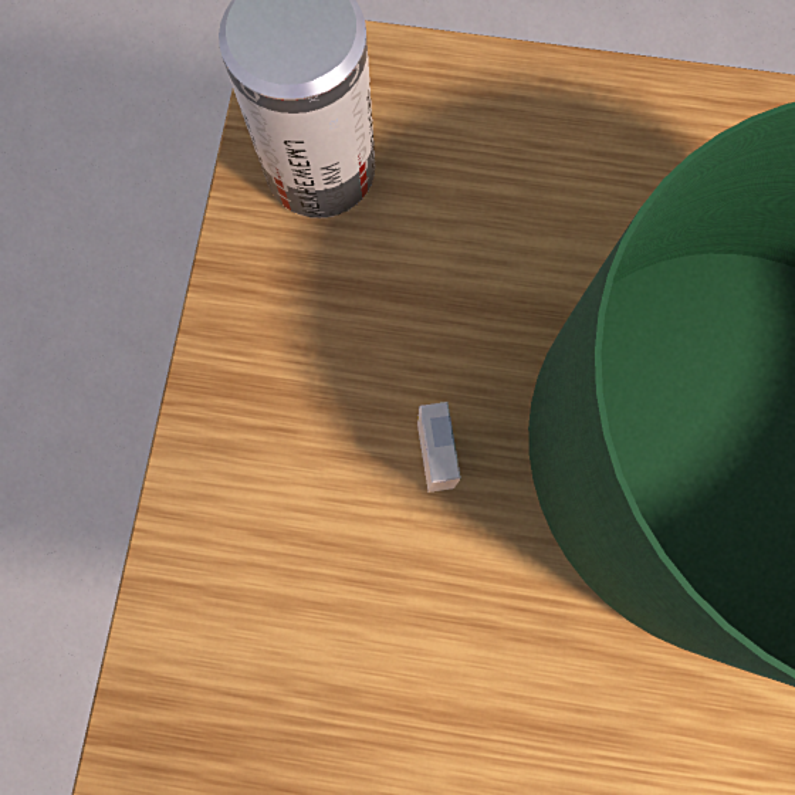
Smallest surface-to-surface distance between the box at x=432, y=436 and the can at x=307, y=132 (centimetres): 13.3 centimeters
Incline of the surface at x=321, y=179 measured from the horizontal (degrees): 90 deg
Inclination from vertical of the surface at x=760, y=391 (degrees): 90 deg
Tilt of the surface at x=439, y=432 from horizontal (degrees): 0 deg
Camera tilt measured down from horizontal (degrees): 77 deg
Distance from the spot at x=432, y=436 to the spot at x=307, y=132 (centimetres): 15.6 centimeters
